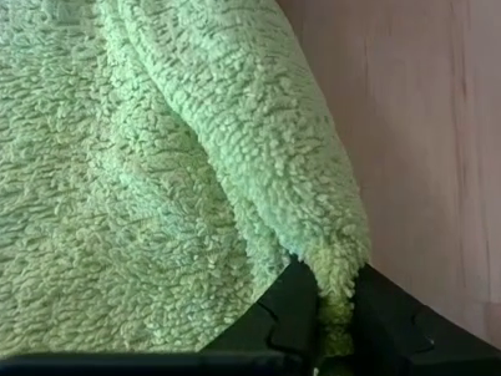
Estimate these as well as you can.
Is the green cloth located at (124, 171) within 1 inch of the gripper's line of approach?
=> No
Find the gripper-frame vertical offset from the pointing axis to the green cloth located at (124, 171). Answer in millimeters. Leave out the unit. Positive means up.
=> 26
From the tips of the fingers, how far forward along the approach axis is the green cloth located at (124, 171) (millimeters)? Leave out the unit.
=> 12
